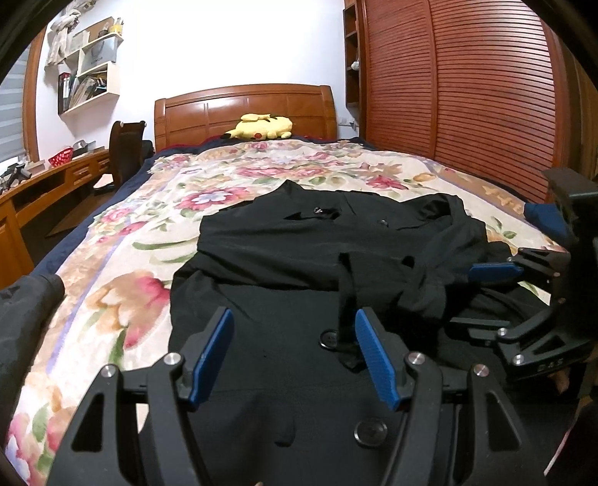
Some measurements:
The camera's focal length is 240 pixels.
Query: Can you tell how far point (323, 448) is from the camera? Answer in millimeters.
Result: 109 millimeters
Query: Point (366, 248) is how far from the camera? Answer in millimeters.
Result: 345 millimeters
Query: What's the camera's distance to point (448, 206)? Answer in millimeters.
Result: 380 millimeters
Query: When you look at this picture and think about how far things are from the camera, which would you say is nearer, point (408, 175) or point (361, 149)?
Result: Point (408, 175)
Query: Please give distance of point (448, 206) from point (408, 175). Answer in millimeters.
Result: 445 millimeters
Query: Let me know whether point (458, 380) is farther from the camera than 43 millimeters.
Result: Yes
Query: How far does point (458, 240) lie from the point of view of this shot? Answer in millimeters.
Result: 256 millimeters
